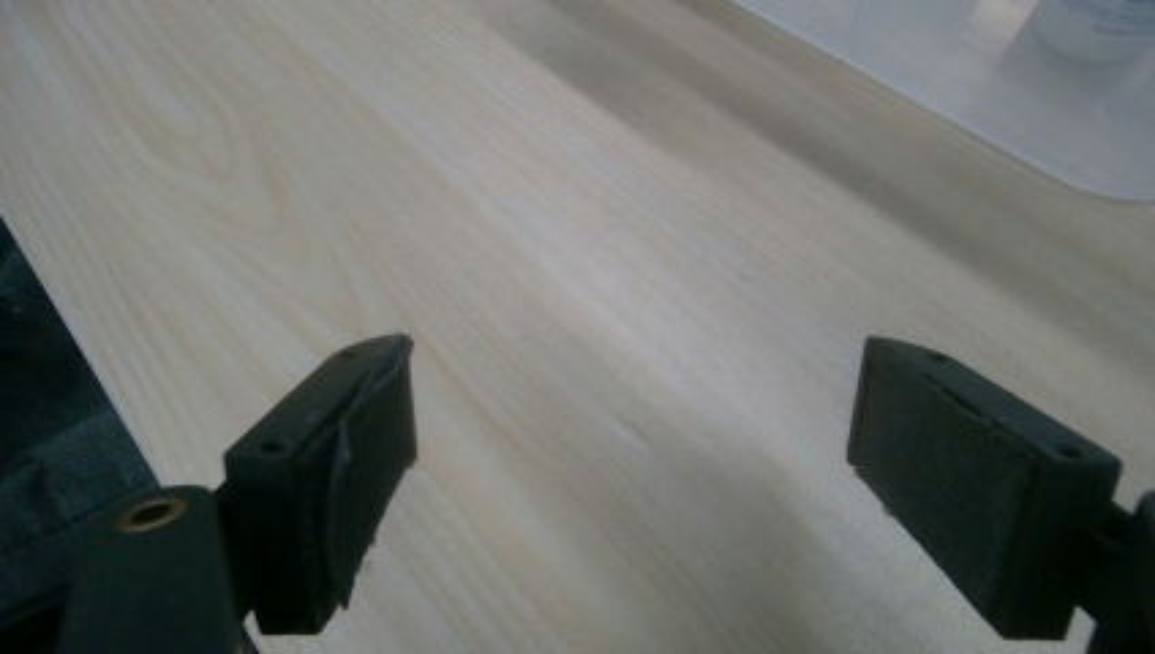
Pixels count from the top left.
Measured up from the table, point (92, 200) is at 0.0 cm.
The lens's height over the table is 13.7 cm.
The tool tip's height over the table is 3.0 cm.
